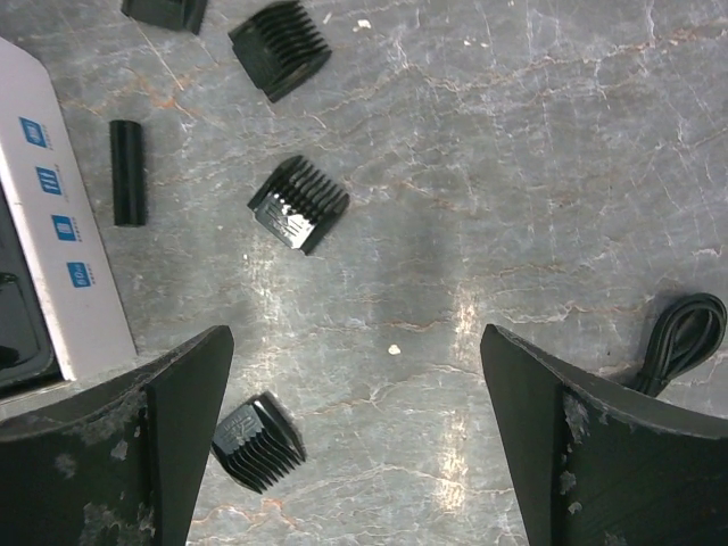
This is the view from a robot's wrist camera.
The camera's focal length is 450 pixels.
Prompt: If the gripper moved sideways into the short black bar, which side of the gripper, left or right, would trail behind the contact, as the camera sees it?
Response: right

Prompt: Coming at the guard from the side opposite the short black bar: is that the right or left in the camera image?
Response: right

